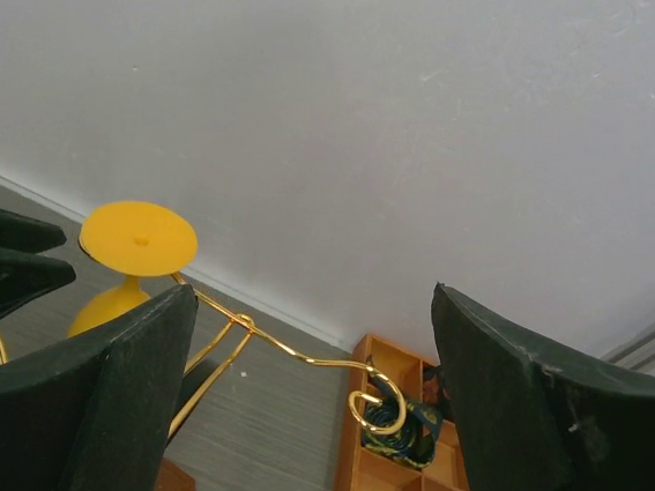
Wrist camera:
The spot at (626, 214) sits 50 cm from the camera.
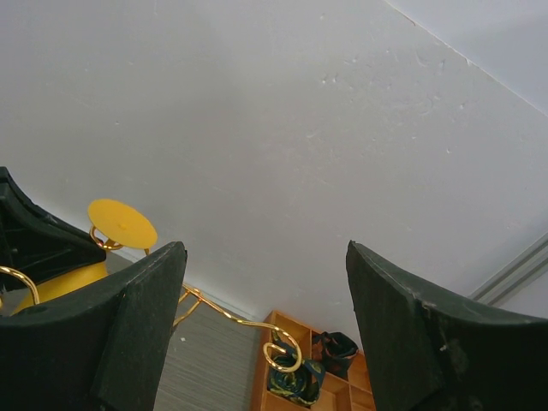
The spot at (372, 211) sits 57 cm from the camera.
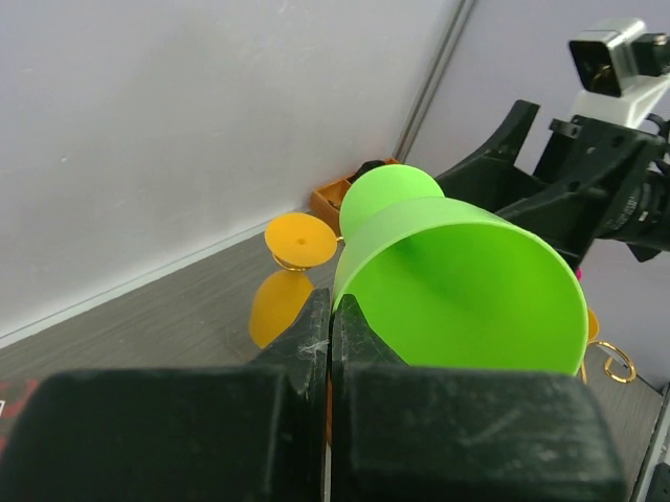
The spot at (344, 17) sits 60 cm from the camera.
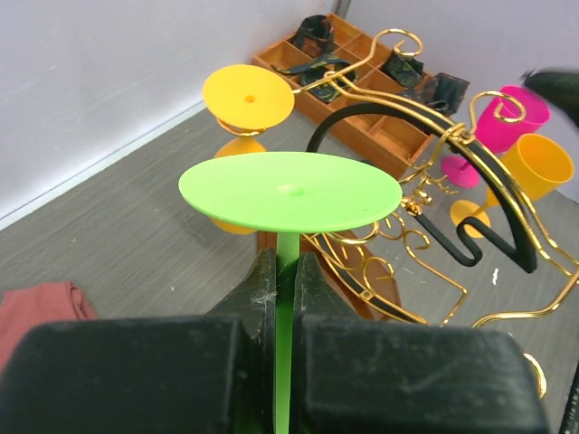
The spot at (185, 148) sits 57 cm from the camera.
